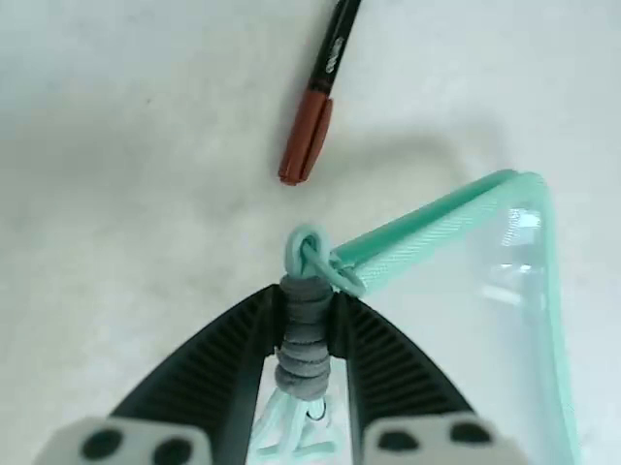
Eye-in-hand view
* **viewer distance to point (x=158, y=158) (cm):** 18.9
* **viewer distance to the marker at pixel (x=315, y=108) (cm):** 19.7
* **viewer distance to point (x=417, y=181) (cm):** 22.9
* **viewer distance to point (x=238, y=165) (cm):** 20.0
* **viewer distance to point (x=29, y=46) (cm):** 16.9
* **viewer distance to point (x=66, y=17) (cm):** 17.2
